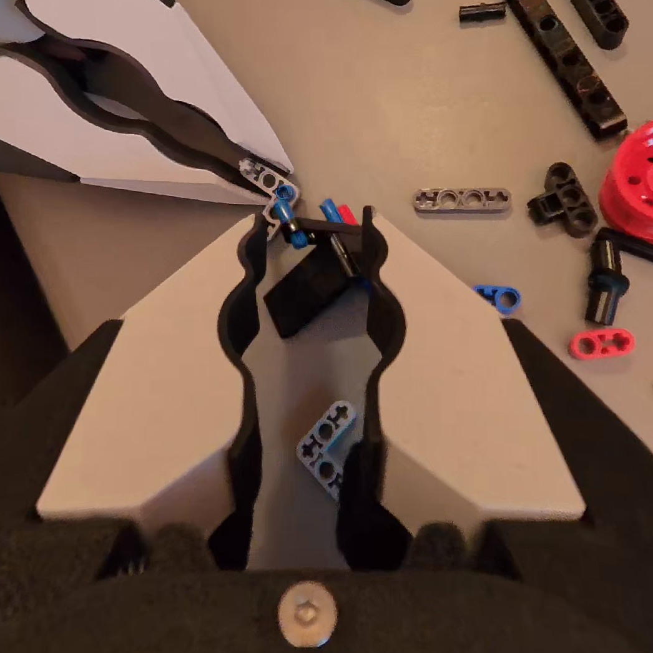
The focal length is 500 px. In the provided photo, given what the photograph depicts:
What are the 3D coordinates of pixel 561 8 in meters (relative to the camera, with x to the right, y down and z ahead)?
(0.082, -0.111, 0.164)

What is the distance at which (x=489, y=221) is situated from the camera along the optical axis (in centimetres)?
16.2

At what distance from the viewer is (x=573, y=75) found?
0.15m

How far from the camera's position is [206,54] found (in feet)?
0.47

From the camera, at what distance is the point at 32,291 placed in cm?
20.3

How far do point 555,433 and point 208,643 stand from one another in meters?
0.05

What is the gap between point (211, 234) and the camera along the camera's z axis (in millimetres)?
190

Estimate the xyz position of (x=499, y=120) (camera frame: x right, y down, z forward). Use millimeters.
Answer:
(59, -71, 165)

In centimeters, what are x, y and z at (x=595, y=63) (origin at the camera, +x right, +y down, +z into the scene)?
(8.9, -8.8, 15.9)

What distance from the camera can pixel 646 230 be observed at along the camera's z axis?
0.466 ft

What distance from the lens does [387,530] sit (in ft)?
0.52

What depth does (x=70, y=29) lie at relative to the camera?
0.435 feet

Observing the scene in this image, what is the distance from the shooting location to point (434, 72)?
17.4 centimetres

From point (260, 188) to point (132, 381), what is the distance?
10.7 cm
